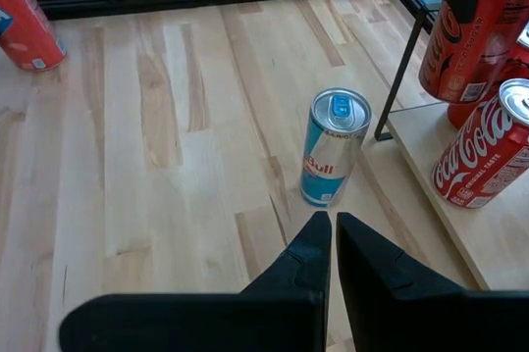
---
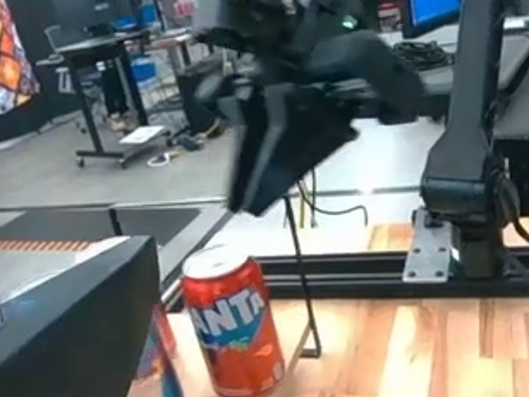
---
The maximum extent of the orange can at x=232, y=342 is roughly 0.129 meters.
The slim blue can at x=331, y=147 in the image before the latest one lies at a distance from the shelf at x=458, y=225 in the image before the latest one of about 0.158 meters.
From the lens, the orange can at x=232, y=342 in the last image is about 0.445 meters away.
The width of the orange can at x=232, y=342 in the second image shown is 0.062 meters.
